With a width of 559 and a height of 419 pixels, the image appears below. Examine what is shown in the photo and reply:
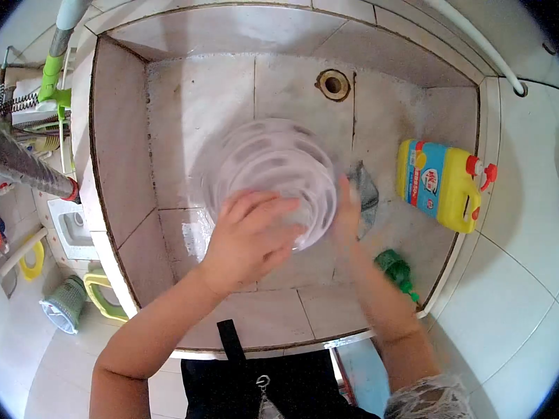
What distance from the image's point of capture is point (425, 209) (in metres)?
0.367

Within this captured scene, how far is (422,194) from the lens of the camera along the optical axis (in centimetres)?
37.1

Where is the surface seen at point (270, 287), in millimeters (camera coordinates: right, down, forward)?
(-22, 192, 505)

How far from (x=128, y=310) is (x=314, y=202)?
33.8 centimetres

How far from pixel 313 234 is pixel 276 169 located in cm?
10.8

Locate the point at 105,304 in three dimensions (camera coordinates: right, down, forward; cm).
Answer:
(-108.2, 59.2, 91.3)

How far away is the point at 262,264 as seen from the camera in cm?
22.9

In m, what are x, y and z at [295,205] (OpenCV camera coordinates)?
(0.018, -0.004, 0.247)

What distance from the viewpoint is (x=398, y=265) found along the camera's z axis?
51.0 centimetres

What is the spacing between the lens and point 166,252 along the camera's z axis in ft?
1.372

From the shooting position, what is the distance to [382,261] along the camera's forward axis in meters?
0.498

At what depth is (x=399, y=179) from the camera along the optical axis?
44.0 cm

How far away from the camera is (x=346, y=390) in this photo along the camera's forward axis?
728 millimetres

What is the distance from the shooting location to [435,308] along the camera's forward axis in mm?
401
